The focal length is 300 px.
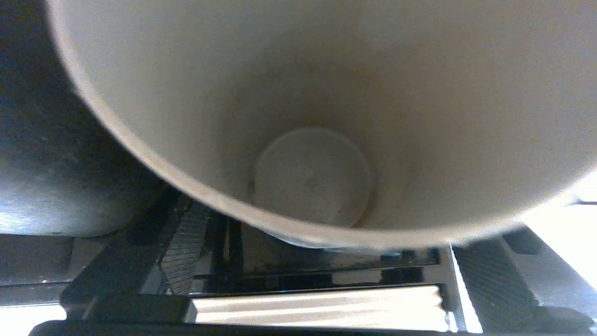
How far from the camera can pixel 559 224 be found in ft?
0.72
